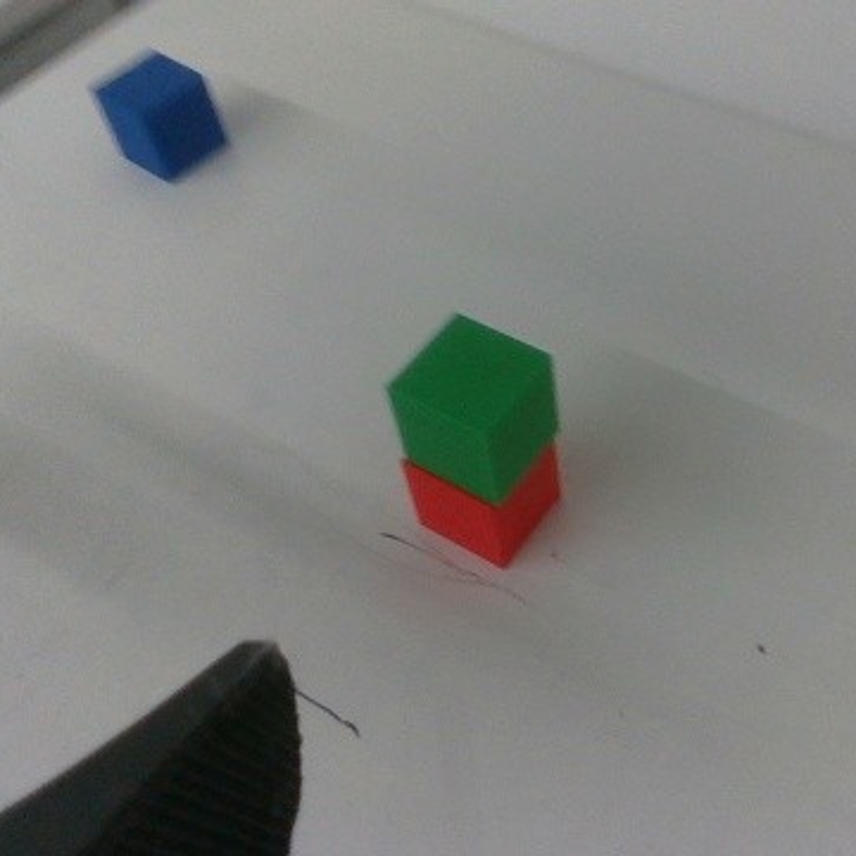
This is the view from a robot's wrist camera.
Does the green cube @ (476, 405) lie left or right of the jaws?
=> Left.
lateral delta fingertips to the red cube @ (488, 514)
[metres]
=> Left 0.042 metres.
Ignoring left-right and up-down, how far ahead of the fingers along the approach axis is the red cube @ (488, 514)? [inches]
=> 12.3 inches.
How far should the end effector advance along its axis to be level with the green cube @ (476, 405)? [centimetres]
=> 28.1 centimetres.
